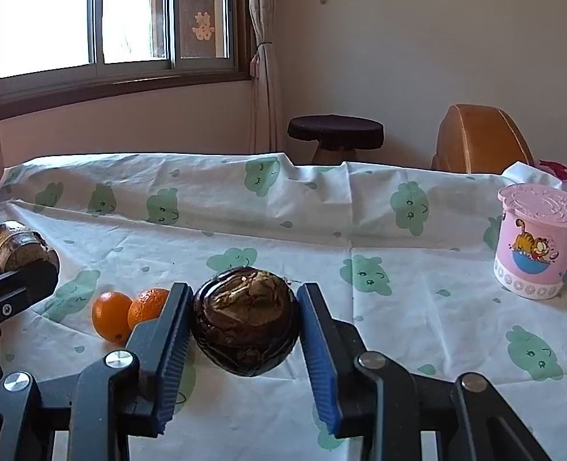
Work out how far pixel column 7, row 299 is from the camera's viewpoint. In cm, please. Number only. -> 10.7
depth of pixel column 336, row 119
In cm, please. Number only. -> 217.8
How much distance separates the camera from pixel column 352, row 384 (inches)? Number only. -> 3.0
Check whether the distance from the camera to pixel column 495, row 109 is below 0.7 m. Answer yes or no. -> No.
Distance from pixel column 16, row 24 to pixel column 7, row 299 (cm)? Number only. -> 143.7
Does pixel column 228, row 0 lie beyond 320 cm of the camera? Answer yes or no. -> No.
